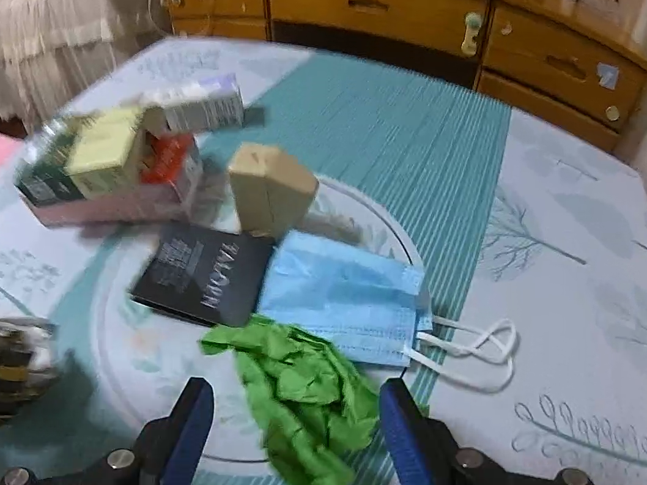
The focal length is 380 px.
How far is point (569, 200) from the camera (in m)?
0.280
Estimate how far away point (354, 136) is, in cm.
32.4
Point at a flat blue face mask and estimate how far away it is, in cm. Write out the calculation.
Position in the image: (345, 298)
Endpoints: (376, 364), (408, 264)
Span in pixels = √((408 − 376)² + (364 − 264)²) = 105 px
True span ≈ 5.9 cm
Depth = focal length × true span / span in pixels = 380 × 5.9 / 105 = 21.4 cm
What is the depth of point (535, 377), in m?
0.199
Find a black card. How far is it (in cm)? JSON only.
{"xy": [204, 280], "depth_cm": 22.5}
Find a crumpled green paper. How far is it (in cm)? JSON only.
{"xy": [308, 408], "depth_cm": 17.5}
